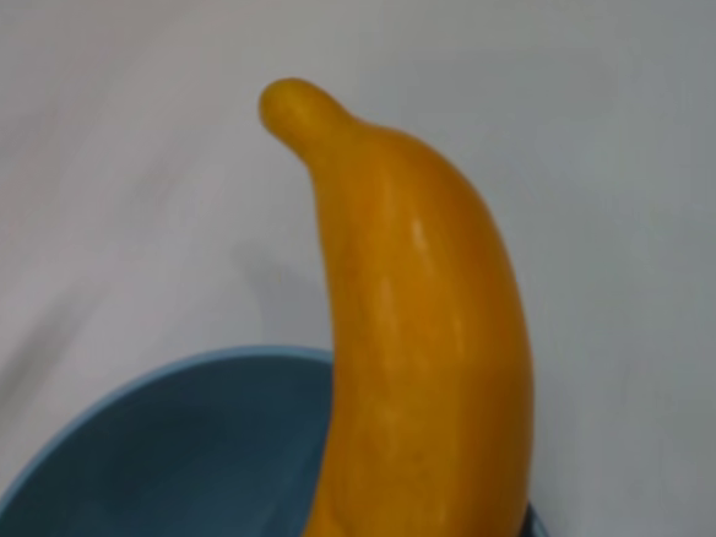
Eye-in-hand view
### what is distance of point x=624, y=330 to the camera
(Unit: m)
0.246

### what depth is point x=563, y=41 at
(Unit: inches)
12.4

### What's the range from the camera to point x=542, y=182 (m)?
0.282

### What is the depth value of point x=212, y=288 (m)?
0.300

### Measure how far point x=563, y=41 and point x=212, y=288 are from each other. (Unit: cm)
18.0

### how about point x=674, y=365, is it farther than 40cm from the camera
nope

